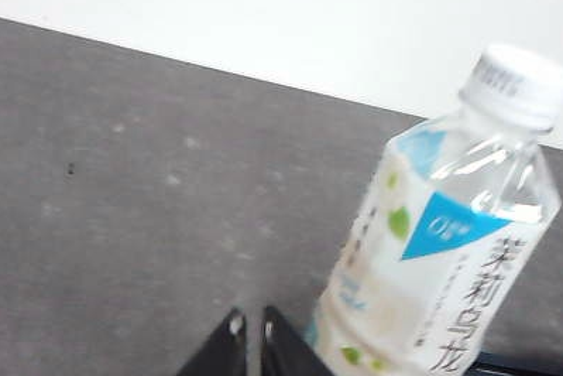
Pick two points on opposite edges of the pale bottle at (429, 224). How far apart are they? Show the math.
True size ≈ 5.9 cm
Edges: (367, 189), (518, 274)
Size in the image = √((518 − 367)² + (274 − 189)²) = 173 px
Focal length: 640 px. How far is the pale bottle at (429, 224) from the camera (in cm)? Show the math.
Distance from the camera = focal length × true size ÷ size in the image = 640 × 5.9 ÷ 173 = 21.8 cm
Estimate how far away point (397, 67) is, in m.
0.768
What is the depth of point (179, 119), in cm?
60.4
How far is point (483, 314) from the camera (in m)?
0.226
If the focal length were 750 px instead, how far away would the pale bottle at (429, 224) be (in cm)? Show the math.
Distance from the camera = focal length × true size ÷ size in the image = 750 × 5.9 ÷ 173 = 25.6 cm
